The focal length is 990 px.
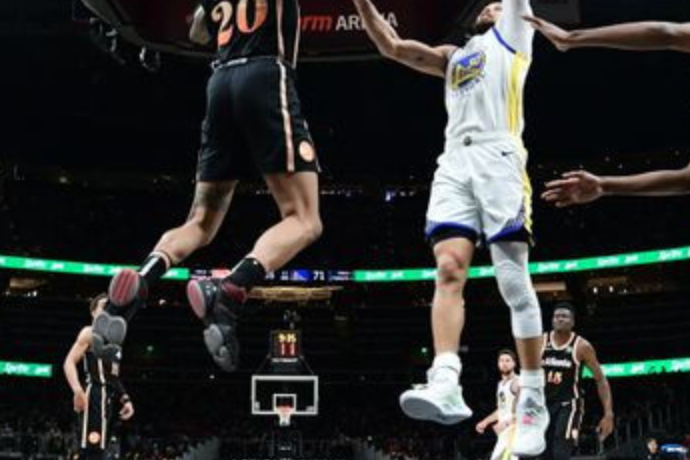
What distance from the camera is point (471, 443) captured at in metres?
28.2

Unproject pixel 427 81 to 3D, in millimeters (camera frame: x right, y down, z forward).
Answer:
(2395, -4415, 29375)

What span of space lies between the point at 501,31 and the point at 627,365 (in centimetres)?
2560

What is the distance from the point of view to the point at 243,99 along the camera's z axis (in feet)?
13.4

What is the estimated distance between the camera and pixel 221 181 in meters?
4.29

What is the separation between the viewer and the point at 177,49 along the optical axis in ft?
25.9

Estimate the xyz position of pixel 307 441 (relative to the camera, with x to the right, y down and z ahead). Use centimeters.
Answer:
(-110, 591, 2806)

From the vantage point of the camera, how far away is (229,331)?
12.7 ft

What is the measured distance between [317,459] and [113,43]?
19.1 m

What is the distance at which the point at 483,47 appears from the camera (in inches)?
189

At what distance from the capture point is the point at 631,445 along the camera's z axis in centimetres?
2690

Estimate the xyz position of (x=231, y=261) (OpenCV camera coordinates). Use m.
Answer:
(-3.43, 0.91, 29.61)

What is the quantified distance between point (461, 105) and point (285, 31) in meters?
1.00

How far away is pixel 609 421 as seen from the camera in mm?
8200

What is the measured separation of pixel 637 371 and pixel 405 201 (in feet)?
28.1

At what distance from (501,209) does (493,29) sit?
99 centimetres

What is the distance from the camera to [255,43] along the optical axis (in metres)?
4.24

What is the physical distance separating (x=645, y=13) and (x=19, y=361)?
1956 cm
